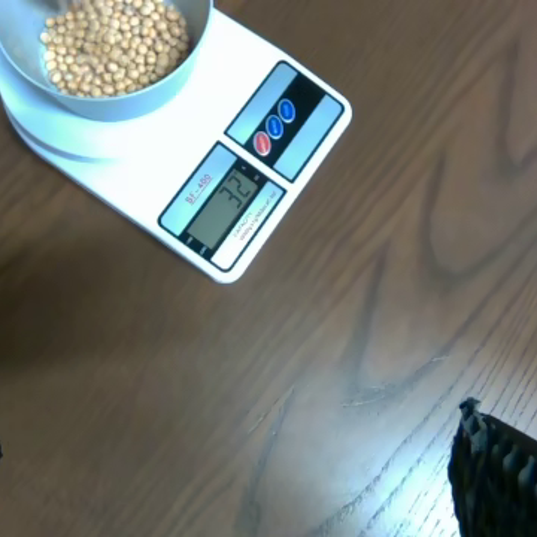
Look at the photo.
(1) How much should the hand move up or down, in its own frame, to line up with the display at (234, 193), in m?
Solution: 0.020 m down
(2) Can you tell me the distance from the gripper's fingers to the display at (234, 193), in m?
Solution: 0.228 m
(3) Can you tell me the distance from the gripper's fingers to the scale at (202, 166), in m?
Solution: 0.234 m
